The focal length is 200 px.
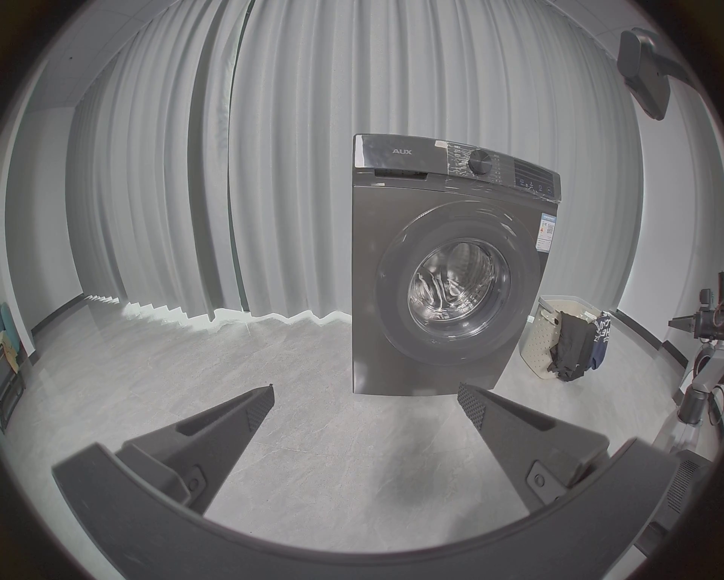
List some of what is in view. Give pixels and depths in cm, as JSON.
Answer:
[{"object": "machine", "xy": [444, 263], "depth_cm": 48.3}]

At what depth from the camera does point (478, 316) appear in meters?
0.55

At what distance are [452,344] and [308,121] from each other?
112.6 centimetres

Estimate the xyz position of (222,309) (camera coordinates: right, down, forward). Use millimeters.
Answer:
(-938, 137, 1154)

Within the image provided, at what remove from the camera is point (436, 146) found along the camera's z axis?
36.6 cm

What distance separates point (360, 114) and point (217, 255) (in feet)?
3.62

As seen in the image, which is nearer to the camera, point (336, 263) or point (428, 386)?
point (428, 386)

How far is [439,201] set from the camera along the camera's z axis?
0.41 meters

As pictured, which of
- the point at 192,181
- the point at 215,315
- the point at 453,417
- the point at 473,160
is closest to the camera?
the point at 473,160

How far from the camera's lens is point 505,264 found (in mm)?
450

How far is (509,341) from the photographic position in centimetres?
56.6

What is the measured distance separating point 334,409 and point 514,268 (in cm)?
73.9

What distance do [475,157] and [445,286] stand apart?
1.095ft

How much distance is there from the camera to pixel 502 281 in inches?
18.85

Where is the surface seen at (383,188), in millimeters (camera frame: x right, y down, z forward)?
(50, -226, 413)

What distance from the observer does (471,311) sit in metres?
0.56

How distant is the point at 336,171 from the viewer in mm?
879

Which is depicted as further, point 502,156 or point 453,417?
point 453,417
